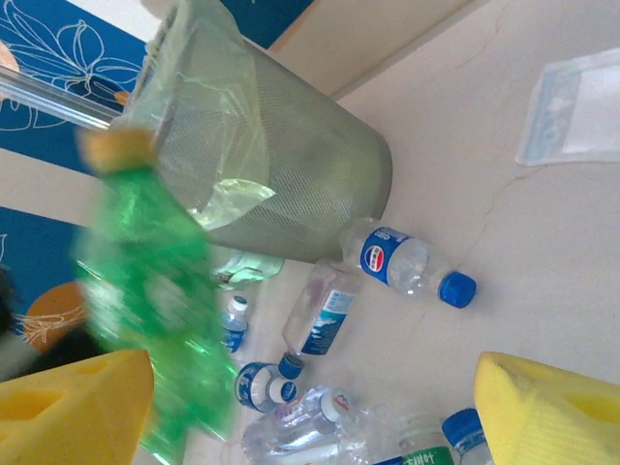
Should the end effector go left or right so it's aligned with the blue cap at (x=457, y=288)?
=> Right
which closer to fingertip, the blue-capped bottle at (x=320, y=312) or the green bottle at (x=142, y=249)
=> The green bottle
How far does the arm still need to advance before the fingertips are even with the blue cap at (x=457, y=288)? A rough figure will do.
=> 20 cm
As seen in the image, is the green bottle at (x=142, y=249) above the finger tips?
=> Yes
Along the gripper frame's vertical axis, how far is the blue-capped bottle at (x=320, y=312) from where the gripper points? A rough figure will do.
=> Down 21 cm
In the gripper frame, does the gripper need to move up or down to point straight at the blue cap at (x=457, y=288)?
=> Down
